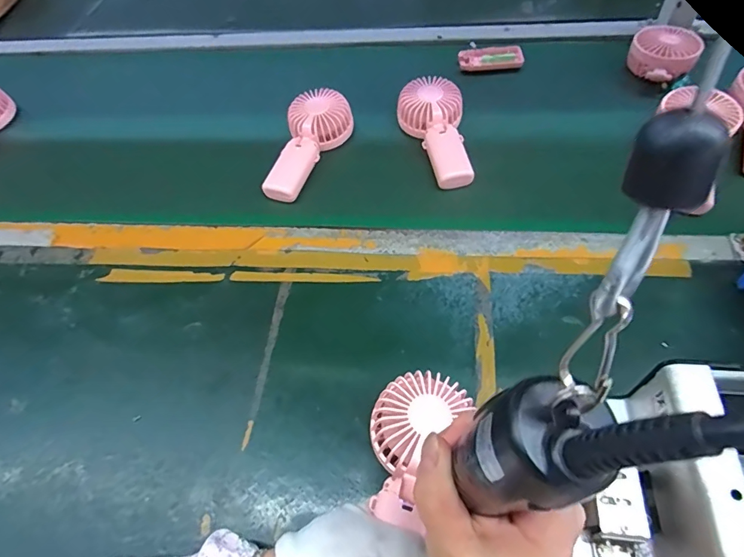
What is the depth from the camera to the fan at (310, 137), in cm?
59.5
